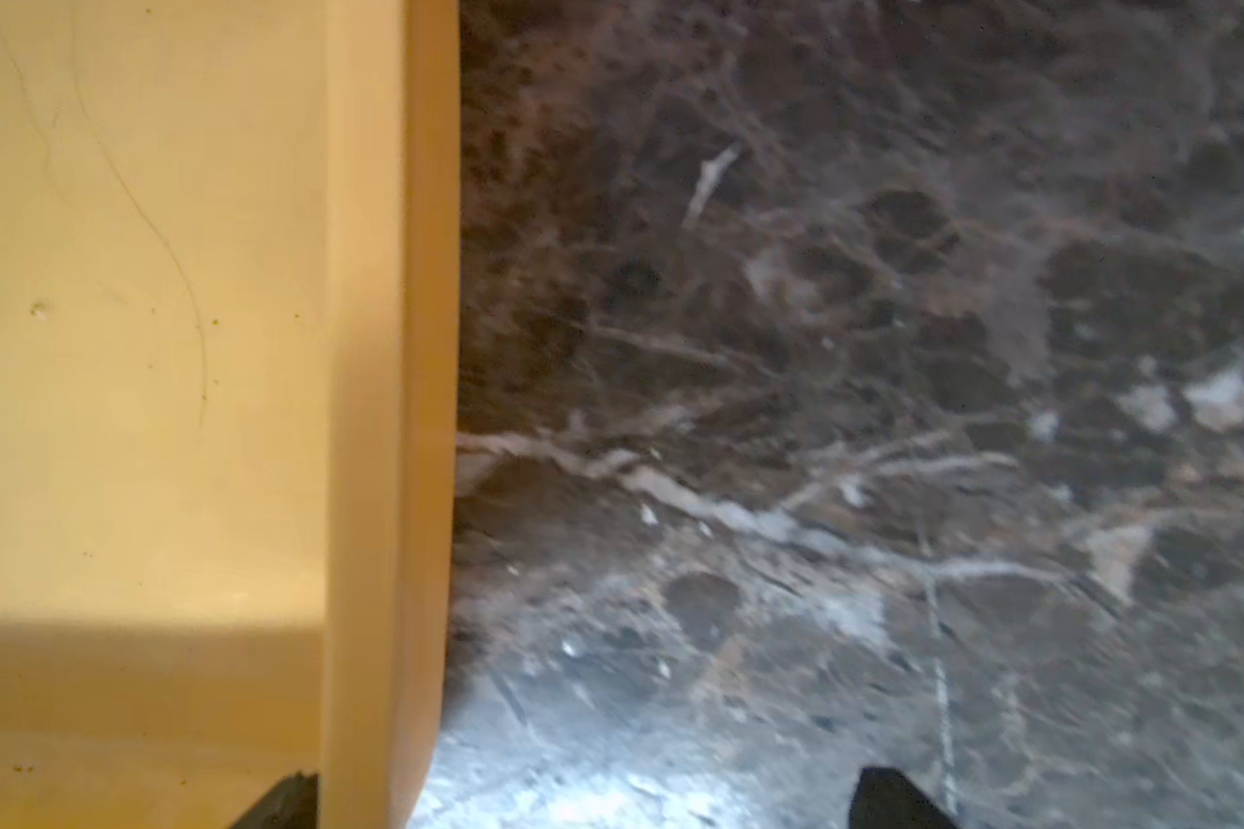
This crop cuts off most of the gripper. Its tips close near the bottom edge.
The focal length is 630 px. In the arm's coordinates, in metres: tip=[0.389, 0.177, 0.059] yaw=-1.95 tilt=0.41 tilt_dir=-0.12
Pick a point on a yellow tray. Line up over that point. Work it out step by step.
Yellow tray: pixel (77, 126)
Going straight down, the gripper lands at: (617, 673)
Error right in the image ≈ -0.119 m
Error up in the image ≈ 0.113 m
Image right, in the arm's axes = (cos(yaw), sin(yaw)) = (cos(-1.95), sin(-1.95)) = (-0.370, -0.929)
Image up, in the arm's axes = (-sin(yaw), cos(yaw)) = (0.929, -0.370)
Move = error right * image right + error up * image up = -0.119 * (-0.370, -0.929) + 0.113 * (0.929, -0.370) = (0.149, 0.069) m
Target = tip + move = (0.389, 0.177) + (0.149, 0.069) = (0.538, 0.246) m
Distance to move = sqrt(0.149^2 + 0.069^2) = 0.164 m
Lined up before the move (within 0.02 m)? 0.164 >= 0.02, so no
